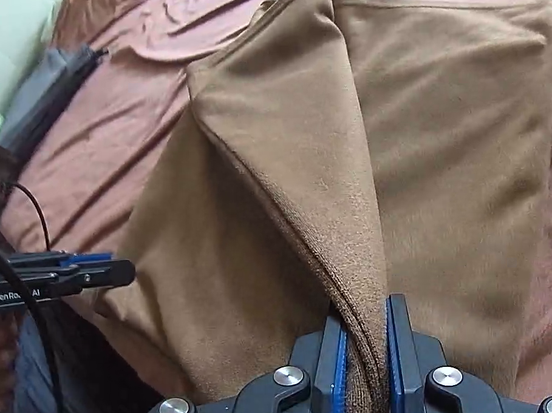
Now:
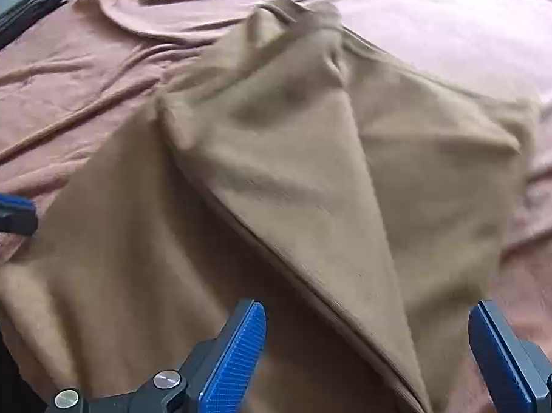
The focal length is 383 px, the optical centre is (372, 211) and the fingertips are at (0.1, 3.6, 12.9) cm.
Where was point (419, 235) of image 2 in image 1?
[470, 144]
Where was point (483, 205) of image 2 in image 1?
[524, 102]
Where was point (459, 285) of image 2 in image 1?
[517, 182]
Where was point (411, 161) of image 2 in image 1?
[447, 81]
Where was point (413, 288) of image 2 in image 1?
[475, 194]
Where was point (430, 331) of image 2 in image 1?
[497, 228]
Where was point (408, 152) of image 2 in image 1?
[443, 74]
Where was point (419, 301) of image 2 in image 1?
[483, 204]
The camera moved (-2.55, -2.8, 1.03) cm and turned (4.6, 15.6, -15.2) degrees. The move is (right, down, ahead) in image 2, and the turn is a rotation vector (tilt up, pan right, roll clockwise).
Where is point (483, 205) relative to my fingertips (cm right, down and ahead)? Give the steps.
Same point in image 1: (524, 102)
Lens distortion: too large to triangulate
Depth by eye: about 25.2 cm
Right of the camera: about 7.5 cm
Down from the camera: about -0.4 cm
From the fingertips = (right, down, depth) - fingertips = (7.5, -0.4, 25.2) - (0.1, 3.6, 12.9) = (7.4, -4.0, 12.3) cm
If I closed now, would that point be between the fingertips? no
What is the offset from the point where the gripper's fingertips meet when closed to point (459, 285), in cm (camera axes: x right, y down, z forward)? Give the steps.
Same point in image 1: (517, 182)
Lens distortion: too large to triangulate
Depth by eye: about 21.7 cm
Right of the camera: about 5.1 cm
Down from the camera: about 4.4 cm
From the fingertips = (right, down, depth) - fingertips = (5.1, 4.4, 21.7) - (0.1, 3.6, 12.9) = (5.0, 0.8, 8.8) cm
If I closed now, would that point be between the fingertips? no
